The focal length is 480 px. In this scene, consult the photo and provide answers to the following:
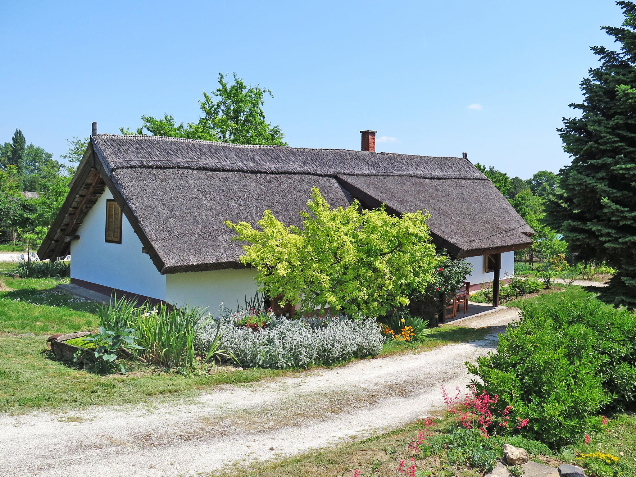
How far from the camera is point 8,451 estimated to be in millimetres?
5504

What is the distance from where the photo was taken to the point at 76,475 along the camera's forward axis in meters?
5.03

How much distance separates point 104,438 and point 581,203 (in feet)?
38.3

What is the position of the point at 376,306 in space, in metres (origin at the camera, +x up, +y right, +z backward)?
(-1.49, 1.28, -10.64)

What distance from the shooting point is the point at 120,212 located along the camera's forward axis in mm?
14328

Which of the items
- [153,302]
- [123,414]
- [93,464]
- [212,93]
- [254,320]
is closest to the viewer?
[93,464]

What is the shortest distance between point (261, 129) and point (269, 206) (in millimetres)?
23275

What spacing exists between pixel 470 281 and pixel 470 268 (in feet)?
25.9

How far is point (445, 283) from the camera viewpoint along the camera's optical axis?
1330 cm

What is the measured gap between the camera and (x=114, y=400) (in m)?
7.17

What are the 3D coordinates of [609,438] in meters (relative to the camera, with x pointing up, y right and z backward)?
(-2.66, 3.89, -6.43)

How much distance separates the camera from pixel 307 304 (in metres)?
10.8

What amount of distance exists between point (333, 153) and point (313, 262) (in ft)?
34.5

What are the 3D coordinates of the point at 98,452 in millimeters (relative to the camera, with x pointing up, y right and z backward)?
(-2462, -2523, -5555)

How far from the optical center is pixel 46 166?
44125 mm

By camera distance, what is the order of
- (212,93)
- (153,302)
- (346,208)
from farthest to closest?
(212,93), (346,208), (153,302)

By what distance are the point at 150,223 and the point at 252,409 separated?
6.19m

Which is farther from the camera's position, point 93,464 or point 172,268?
point 172,268

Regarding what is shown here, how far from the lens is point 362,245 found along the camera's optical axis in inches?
422

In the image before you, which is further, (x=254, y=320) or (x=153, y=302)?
(x=153, y=302)

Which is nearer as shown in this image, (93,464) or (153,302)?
(93,464)

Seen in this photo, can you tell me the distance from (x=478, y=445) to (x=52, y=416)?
552 cm

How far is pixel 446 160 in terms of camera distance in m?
25.2
